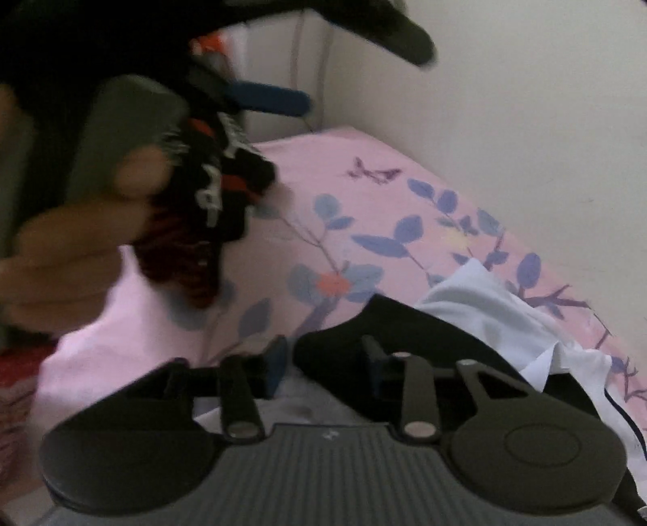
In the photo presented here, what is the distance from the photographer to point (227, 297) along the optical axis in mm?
224

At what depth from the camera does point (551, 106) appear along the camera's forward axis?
23.3 cm

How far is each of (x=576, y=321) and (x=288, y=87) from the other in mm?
604

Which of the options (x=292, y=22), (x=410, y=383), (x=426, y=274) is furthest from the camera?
(x=292, y=22)

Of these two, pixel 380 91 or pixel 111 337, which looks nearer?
pixel 111 337

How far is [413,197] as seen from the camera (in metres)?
0.346

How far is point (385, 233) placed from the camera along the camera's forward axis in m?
0.290

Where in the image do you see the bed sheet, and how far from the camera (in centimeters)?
(364, 162), 39.7 centimeters

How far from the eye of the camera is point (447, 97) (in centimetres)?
36.5

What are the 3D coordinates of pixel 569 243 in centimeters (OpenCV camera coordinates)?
(28.4, -3.6, 27.7)

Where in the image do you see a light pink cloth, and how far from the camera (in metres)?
[121,324], 0.194 metres

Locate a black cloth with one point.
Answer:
(396, 324)

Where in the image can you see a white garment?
(485,308)

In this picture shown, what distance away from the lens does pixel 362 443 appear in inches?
2.08

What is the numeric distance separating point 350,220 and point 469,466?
0.270 m

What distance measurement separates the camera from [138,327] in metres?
0.196

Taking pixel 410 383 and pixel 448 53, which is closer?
pixel 410 383

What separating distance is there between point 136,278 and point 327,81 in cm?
52.7

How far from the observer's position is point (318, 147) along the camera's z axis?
414mm

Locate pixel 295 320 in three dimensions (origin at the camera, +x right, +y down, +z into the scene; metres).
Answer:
(-0.027, 0.034, 0.214)

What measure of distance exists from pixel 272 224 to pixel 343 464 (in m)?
0.255
